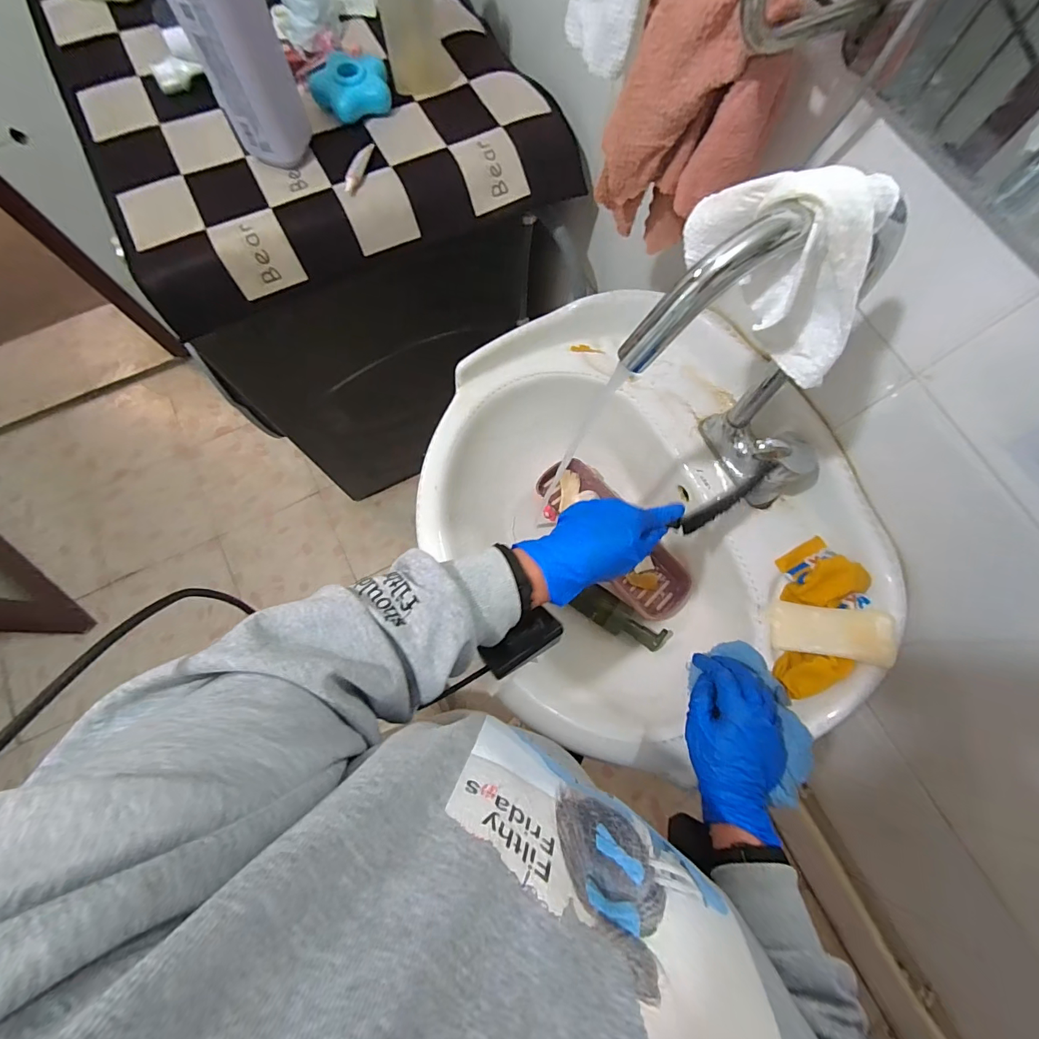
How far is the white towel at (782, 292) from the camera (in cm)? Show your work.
Edges: (803, 170), (803, 389)
Physical size ~ 13.6 cm
Apparent size = 389 - 170 = 219 px
Focal length ~ 450 px
Distance from the camera = focal length * physical size / apparent size = 450 * 13.6 / 219 = 27.9 cm
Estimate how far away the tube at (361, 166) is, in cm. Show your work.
Edges: (370, 143), (349, 195)
Physical size ~ 7.1 cm
Apparent size = sqrt((370 - 349)**2 + (195 - 143)**2) = 56 px
Distance from the camera = focal length * physical size / apparent size = 450 * 7.1 / 56 = 57.1 cm
